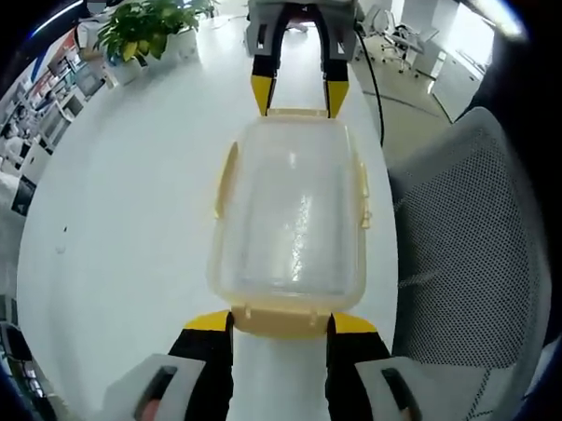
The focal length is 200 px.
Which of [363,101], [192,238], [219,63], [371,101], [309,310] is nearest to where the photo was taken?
[309,310]

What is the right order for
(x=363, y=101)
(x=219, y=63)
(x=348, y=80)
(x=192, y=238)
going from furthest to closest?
(x=219, y=63) > (x=363, y=101) > (x=192, y=238) > (x=348, y=80)

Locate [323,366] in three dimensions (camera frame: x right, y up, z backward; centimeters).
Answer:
(4.4, -16.1, -15.4)

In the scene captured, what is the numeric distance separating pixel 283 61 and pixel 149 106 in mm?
341

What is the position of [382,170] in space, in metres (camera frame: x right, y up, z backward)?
(0.142, 0.057, -0.247)

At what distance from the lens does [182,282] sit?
0.637 feet

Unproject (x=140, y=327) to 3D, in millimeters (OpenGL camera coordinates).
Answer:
(-179, -144, -168)

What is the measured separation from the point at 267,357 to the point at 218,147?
27.5 centimetres

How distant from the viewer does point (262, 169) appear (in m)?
0.210

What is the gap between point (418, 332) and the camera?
16.2 centimetres

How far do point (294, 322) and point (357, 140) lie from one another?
26.3cm

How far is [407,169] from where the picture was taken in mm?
221

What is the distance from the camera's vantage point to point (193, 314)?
0.180m

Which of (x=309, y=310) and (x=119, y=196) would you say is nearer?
(x=309, y=310)

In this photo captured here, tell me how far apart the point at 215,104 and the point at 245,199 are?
23.6cm

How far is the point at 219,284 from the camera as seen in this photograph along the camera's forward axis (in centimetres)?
16.3

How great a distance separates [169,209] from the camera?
23.2 cm

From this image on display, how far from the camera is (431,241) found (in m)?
0.187

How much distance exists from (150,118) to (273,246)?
0.387m

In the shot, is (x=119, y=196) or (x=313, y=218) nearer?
(x=313, y=218)

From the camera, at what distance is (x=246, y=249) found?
0.577 ft

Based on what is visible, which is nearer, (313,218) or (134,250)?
(313,218)

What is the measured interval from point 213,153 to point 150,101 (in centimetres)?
31.6
